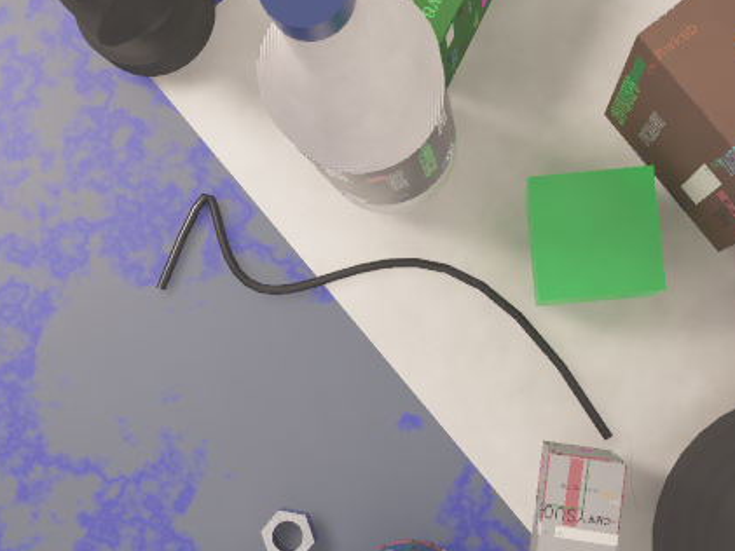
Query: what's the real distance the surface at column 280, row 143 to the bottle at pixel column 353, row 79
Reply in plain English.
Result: Straight line: 24.4 cm.
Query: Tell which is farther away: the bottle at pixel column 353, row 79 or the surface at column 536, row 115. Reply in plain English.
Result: The surface at column 536, row 115.
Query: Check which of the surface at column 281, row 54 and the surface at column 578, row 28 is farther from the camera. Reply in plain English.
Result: Probably the surface at column 578, row 28.
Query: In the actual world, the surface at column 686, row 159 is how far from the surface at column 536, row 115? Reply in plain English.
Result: 11.8 cm or so.
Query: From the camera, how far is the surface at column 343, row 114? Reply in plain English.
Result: That's 46.0 cm.
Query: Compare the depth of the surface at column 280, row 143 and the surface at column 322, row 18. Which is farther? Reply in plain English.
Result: The surface at column 280, row 143, by depth.
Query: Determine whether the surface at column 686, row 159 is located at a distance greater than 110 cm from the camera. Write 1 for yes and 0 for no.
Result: 0
